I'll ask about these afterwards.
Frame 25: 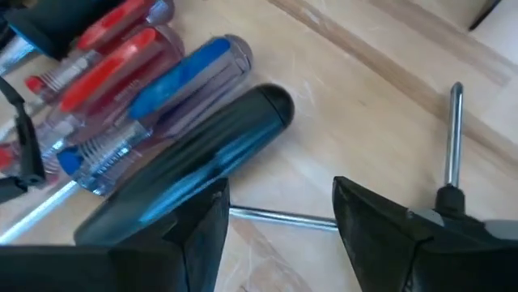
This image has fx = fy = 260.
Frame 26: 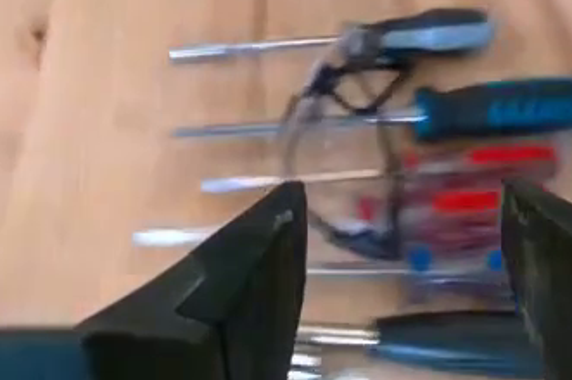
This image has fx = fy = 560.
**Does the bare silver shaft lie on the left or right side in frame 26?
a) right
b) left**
b

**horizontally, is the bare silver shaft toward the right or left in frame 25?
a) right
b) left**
a

